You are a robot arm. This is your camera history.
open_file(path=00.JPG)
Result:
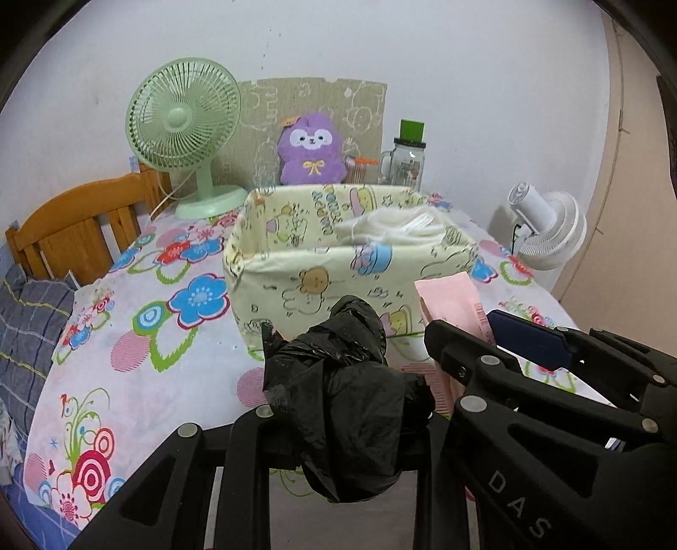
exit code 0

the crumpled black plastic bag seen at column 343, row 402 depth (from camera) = 0.063m
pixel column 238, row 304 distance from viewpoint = 0.175m
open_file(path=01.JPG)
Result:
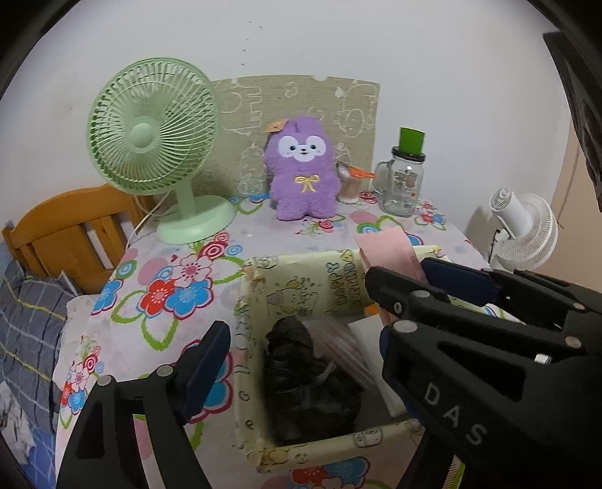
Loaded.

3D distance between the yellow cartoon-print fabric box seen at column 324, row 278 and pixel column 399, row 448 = 0.180m
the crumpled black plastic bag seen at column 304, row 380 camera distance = 0.142m
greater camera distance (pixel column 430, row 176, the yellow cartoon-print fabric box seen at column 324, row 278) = Pixel column 430, row 176
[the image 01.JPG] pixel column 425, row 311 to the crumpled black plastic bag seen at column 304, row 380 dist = 0.105m
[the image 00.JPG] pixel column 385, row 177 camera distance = 0.576m
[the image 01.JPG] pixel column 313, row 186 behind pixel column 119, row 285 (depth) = 0.110m
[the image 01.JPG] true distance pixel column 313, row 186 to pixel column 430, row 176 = 0.392m
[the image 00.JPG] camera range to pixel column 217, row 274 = 0.308m
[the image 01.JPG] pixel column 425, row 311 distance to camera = 0.068m
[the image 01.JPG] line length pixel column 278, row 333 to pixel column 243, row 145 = 0.448m
